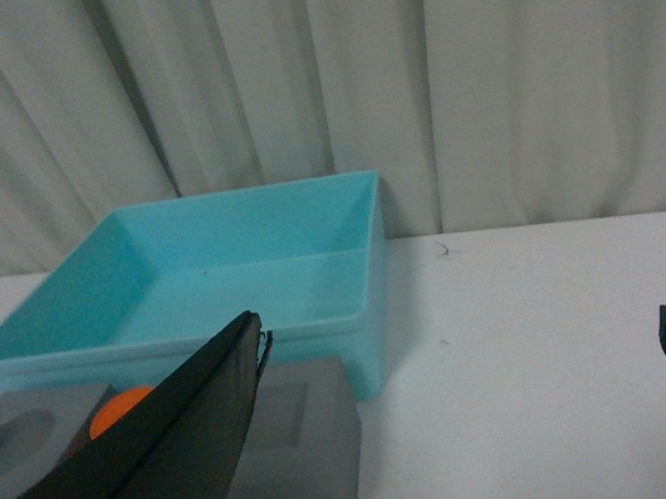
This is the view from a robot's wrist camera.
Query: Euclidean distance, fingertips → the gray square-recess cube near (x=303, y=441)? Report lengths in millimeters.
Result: From the fingertips, the distance to the gray square-recess cube near (x=303, y=441) comes to 250 mm.
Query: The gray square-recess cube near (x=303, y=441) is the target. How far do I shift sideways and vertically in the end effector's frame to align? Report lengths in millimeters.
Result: The in-plane displacement from the gripper axis to the gray square-recess cube near (x=303, y=441) amounts to 69 mm left and 210 mm down.
